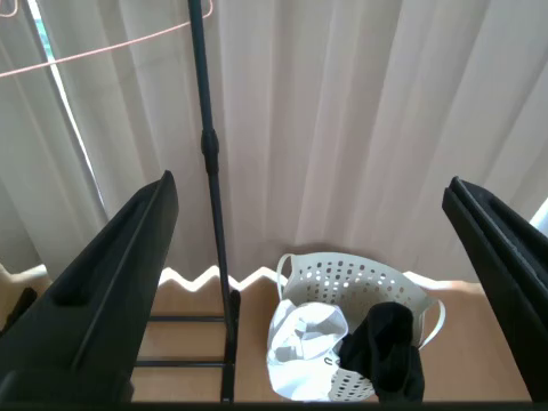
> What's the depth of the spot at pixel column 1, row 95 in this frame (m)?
0.94 m
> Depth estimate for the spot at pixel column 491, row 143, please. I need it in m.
1.03 m
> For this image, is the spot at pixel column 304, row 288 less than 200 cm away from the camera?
yes
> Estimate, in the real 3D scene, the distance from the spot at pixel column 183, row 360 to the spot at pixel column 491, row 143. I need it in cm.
118 cm
